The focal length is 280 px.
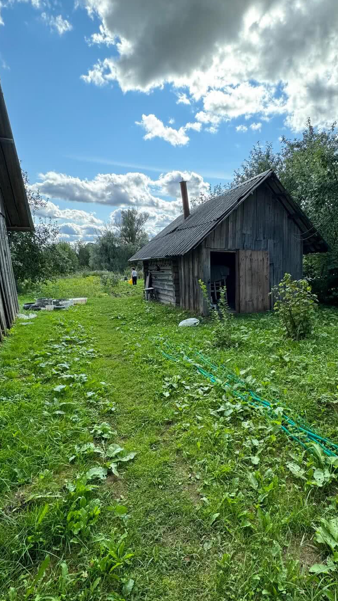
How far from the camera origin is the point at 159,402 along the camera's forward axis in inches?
164

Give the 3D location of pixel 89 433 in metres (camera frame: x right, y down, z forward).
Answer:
(-0.98, 1.65, 3.38)

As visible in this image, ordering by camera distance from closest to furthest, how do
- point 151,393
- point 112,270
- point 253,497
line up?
point 253,497
point 151,393
point 112,270

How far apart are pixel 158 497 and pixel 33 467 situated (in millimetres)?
1297

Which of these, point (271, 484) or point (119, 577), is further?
point (271, 484)

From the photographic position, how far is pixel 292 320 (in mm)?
6223

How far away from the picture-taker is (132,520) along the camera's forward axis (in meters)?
2.23

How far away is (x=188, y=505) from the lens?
238cm

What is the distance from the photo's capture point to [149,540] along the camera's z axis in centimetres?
210

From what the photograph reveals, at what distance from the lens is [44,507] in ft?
7.22

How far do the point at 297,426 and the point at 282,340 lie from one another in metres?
3.27

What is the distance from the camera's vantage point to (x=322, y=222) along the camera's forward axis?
40.4 ft

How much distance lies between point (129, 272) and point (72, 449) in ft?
112

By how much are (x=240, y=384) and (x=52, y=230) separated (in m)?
15.7

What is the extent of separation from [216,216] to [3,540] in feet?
31.8

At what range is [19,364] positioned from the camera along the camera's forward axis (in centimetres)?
544

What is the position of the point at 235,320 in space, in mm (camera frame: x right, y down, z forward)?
(2265, 678, 9362)

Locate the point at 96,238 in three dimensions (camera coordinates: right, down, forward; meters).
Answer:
(-10.82, -9.30, 42.84)

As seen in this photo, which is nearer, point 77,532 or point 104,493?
point 77,532

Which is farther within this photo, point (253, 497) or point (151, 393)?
point (151, 393)

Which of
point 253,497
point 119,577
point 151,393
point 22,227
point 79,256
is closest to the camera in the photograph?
point 119,577

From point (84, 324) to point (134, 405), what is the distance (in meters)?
6.09

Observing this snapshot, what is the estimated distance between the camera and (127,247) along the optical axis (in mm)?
41913
